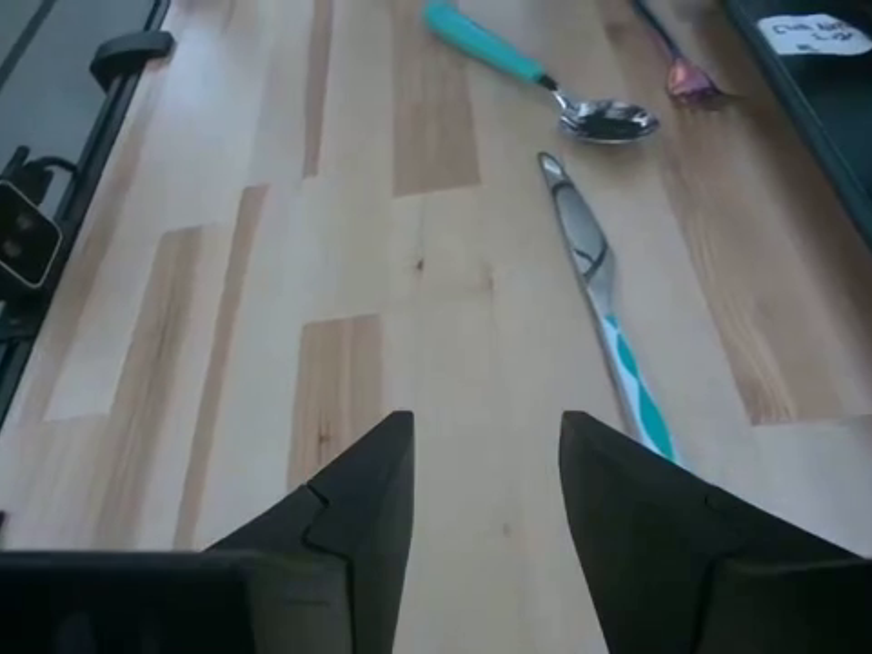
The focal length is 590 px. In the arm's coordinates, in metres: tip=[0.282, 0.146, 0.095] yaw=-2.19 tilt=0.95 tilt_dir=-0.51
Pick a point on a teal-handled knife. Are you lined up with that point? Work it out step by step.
Teal-handled knife: pixel (602, 298)
Where the gripper would land, going straight down: (510, 564)
Gap right in the image ≈ 0.047 m
Gap up in the image ≈ 0.105 m
Image right, in the arm's axes = (cos(yaw), sin(yaw)) = (cos(-2.19), sin(-2.19)) = (-0.580, -0.814)
Image up, in the arm's axes = (-sin(yaw), cos(yaw)) = (0.814, -0.580)
Move = gap right * image right + gap up * image up = 0.047 * (-0.580, -0.814) + 0.105 * (0.814, -0.580) = (0.058, -0.099) m
Goal = tip + move = (0.282, 0.146) + (0.058, -0.099) = (0.340, 0.047) m
Length of the move = sqrt(0.058^2 + (-0.099)^2) = 0.115 m
Lined up (within 0.02 m)? 0.115 >= 0.02, so no
